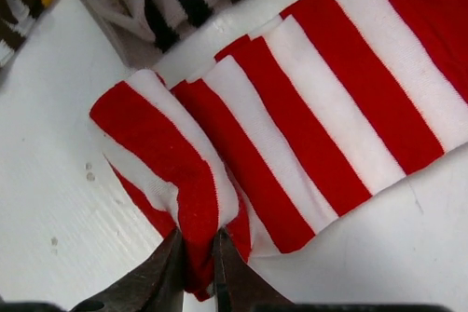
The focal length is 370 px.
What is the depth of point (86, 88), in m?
0.177
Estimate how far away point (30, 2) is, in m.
0.175
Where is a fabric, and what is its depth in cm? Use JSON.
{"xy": [376, 75], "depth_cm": 14.6}
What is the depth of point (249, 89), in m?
0.155
